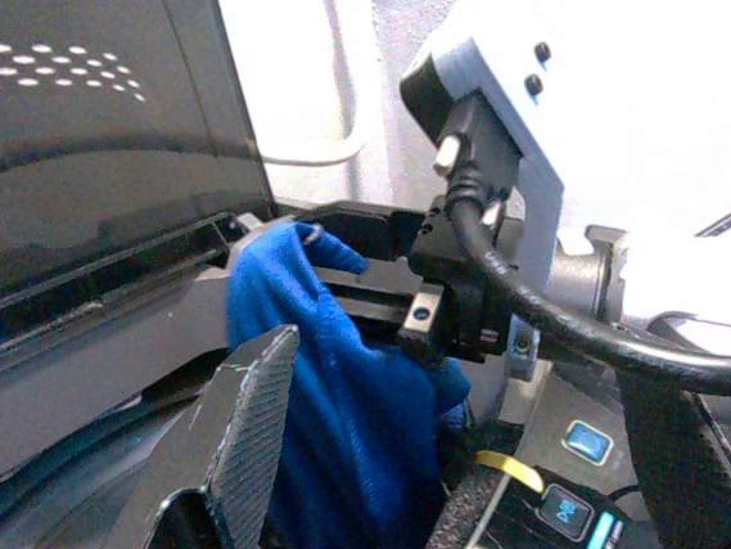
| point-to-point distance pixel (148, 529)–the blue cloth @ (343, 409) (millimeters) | 145 |
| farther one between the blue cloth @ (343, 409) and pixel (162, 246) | pixel (162, 246) |
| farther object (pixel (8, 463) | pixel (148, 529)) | pixel (8, 463) |
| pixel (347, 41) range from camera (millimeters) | 688 |
